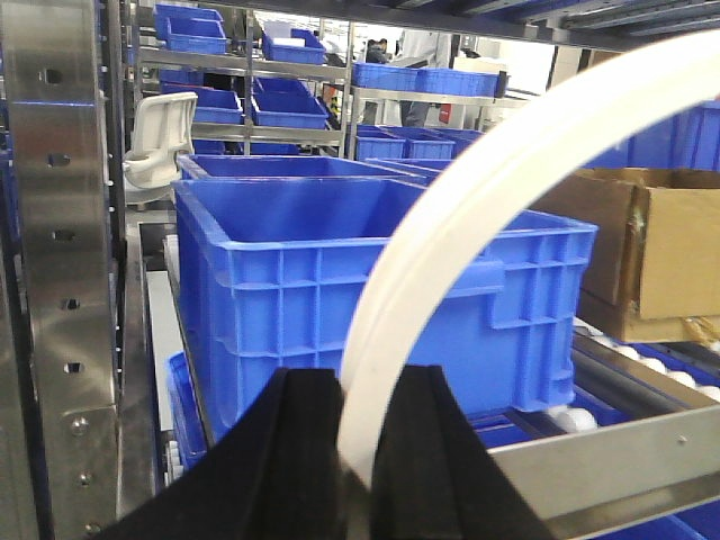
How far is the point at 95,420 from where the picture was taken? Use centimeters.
The depth is 42.3 centimeters.
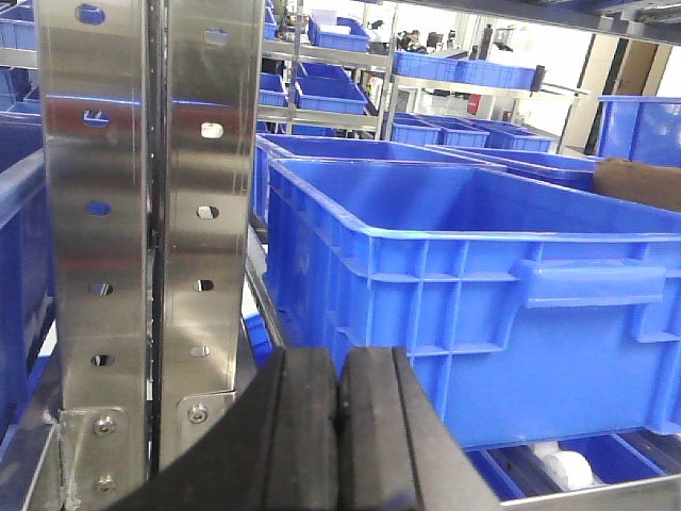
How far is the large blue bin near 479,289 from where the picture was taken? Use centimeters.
The depth is 33.5 centimeters.
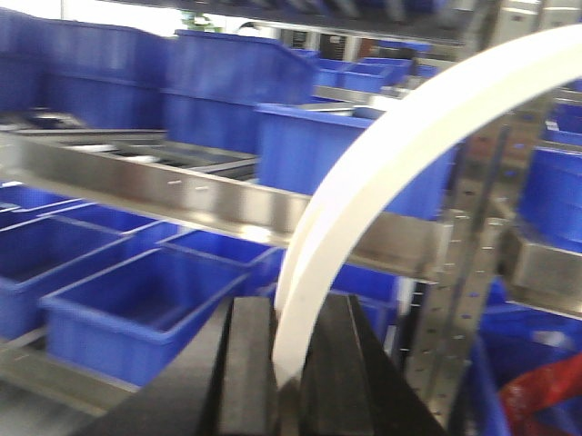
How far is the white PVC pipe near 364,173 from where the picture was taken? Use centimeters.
The depth is 8.0 centimeters.
